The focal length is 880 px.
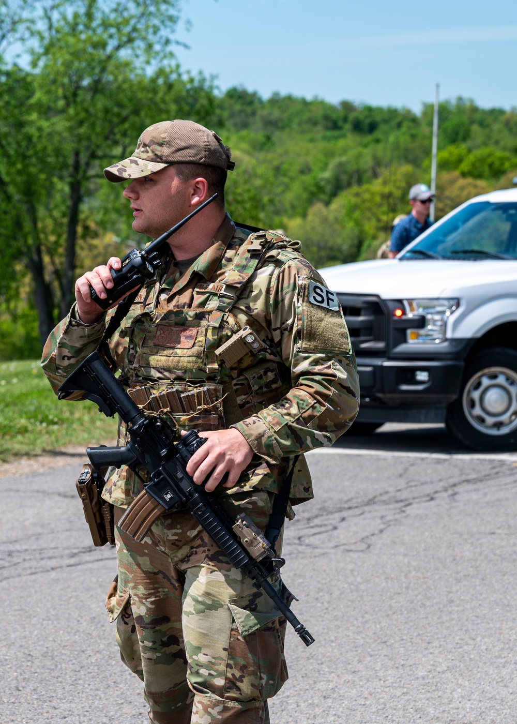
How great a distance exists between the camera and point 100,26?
28.3 m

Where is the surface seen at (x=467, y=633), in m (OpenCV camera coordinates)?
(0.93, 1.20, 3.91)

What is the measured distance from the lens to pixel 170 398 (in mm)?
2402

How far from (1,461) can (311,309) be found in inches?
218

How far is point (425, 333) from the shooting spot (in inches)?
285

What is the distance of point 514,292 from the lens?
24.1 feet

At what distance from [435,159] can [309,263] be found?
61.9 metres

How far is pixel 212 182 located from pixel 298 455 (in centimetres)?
82

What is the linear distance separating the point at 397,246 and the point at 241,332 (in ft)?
26.2

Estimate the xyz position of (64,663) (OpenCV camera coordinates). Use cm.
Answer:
(-80, 125, 365)

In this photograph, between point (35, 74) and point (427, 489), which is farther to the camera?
point (35, 74)

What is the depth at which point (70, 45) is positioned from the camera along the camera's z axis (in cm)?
2788

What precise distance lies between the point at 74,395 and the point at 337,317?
0.83 metres

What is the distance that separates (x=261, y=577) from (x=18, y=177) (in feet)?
91.3

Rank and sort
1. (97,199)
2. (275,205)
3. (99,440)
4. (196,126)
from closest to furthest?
(196,126) < (99,440) < (97,199) < (275,205)

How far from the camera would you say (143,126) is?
29.4m

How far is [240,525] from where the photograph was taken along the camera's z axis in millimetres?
2295

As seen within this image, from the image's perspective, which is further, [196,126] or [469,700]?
[469,700]

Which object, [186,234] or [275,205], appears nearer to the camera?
[186,234]

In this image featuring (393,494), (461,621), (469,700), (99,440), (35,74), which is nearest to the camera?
(469,700)

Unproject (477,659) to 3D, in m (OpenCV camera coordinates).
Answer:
(0.90, 1.23, 3.64)

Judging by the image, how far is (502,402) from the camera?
735 cm

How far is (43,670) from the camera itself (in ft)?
11.8
